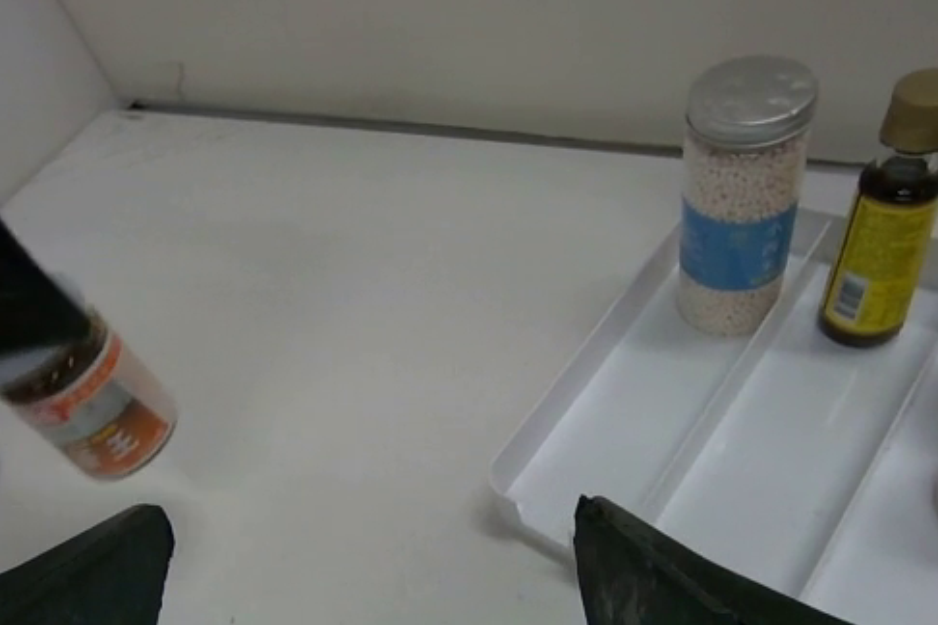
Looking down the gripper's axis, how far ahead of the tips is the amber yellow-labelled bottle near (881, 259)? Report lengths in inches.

8.9 in

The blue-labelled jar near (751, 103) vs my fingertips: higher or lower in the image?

higher

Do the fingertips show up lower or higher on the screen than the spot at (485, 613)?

higher

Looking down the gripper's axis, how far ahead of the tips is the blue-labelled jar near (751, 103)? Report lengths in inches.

10.2 in

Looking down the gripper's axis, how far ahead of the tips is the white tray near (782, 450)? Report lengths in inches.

6.6 in

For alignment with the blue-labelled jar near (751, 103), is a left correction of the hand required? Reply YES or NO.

NO

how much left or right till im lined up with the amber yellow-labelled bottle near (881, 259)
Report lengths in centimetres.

25.2 cm to the right

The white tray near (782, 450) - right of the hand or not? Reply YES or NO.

YES

